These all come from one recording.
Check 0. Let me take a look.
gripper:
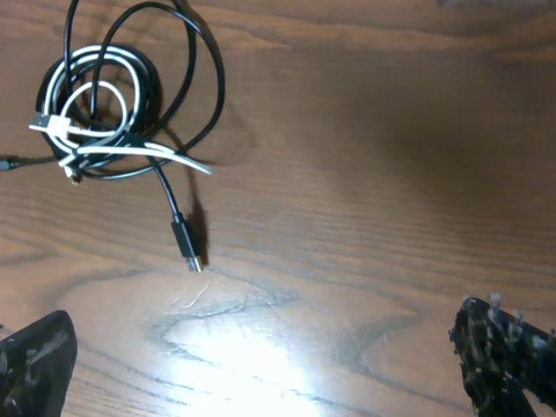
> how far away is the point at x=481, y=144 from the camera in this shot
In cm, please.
25.6
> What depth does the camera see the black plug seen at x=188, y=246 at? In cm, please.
26.5
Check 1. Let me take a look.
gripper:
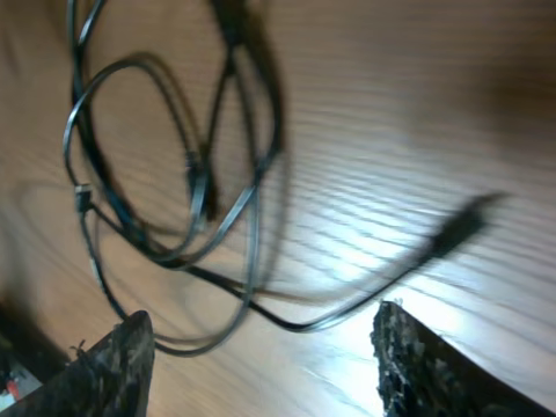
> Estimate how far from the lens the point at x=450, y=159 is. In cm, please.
14.3
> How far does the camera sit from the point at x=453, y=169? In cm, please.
14.4
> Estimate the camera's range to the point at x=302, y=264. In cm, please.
19.0
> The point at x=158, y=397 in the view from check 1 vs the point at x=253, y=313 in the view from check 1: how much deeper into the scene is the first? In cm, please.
8.1
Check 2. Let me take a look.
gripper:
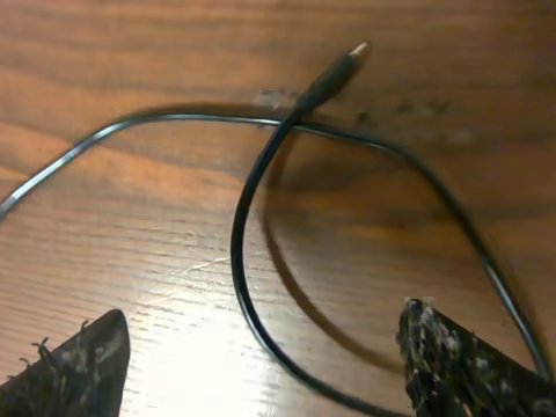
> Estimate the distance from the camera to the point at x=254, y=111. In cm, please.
15.2
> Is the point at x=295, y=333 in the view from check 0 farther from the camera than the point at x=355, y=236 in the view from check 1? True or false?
true
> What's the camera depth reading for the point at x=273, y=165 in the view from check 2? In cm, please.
15.3
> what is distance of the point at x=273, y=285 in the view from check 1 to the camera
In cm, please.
20.3
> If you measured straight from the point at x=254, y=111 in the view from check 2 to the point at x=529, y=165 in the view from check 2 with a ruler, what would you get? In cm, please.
10.4
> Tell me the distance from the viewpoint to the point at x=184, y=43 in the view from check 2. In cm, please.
15.4
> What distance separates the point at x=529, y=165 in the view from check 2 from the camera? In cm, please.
14.0
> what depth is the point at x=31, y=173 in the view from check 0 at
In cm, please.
30.1
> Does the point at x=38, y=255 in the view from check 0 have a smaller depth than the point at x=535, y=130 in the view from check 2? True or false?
false
